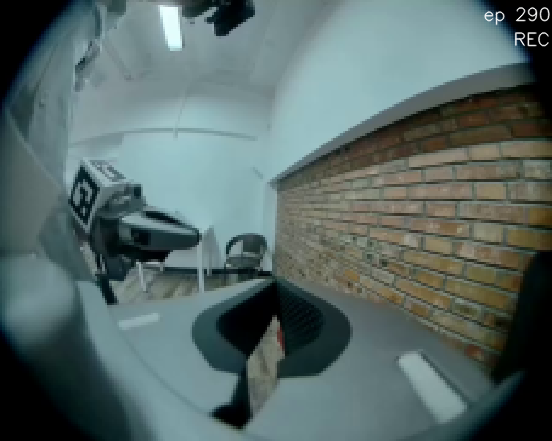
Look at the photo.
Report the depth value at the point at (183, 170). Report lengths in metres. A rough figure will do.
The image puts the point at (183, 170) at a depth of 1.6 metres.

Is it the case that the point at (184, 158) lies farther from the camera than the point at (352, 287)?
yep

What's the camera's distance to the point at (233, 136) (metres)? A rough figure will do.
The depth of the point at (233, 136) is 1.7 metres.

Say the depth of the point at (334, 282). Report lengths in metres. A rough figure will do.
The depth of the point at (334, 282) is 0.7 metres.

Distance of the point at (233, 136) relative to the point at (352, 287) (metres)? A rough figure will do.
A straight line from the point at (352, 287) to the point at (233, 136) would be 2.2 metres long.

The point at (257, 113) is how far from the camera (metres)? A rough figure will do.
Judging by eye, the point at (257, 113) is 1.8 metres from the camera.

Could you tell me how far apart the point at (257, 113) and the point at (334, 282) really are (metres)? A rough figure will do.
The direct distance between the point at (257, 113) and the point at (334, 282) works out to 2.4 metres.

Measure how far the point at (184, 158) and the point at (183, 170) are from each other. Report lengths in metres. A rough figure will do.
From the point at (184, 158) to the point at (183, 170) it is 0.2 metres.

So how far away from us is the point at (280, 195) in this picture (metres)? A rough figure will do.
Along the camera's viewing axis, the point at (280, 195) is 1.7 metres out.

